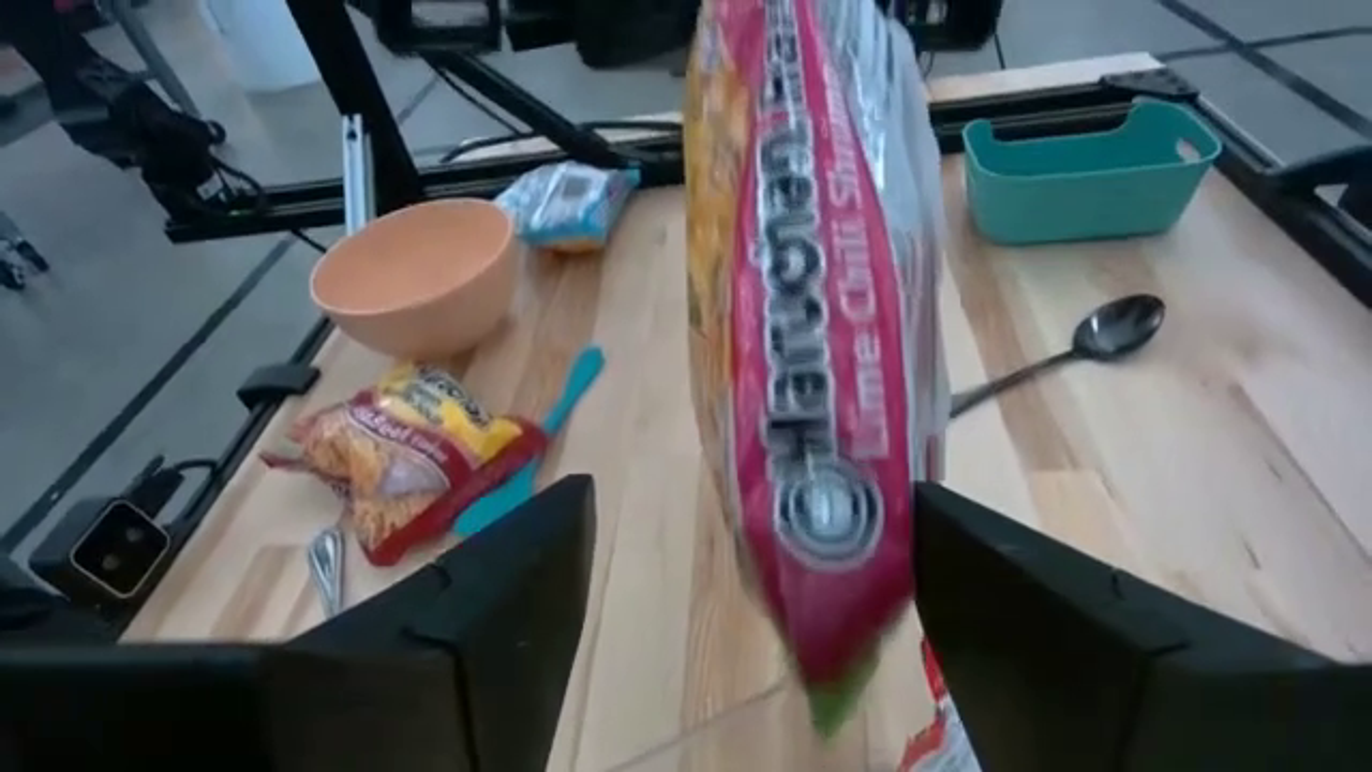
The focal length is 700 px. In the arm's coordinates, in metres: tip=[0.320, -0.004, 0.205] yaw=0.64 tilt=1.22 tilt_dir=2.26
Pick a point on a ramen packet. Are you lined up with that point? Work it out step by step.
Ramen packet: pixel (408, 447)
Where the gripper would land if lowered vertically: (753, 507)
Error right in the image ~ -0.193 m
Error up in the image ~ 0.203 m
Image right, in the arm's axes = (cos(yaw), sin(yaw)) = (cos(0.64), sin(0.64)) = (0.802, 0.597)
Image up, in the arm's axes = (-sin(yaw), cos(yaw)) = (-0.597, 0.802)
Move = error right * image right + error up * image up = -0.193 * (0.802, 0.597) + 0.203 * (-0.597, 0.802) = (-0.276, 0.048) m
New position = tip + move = (0.320, -0.004) + (-0.276, 0.048) = (0.044, 0.044) m
Distance to move = sqrt((-0.276)**2 + 0.048**2) = 0.280 m
Lined up (within 0.02 m)? 0.280 >= 0.02, so no
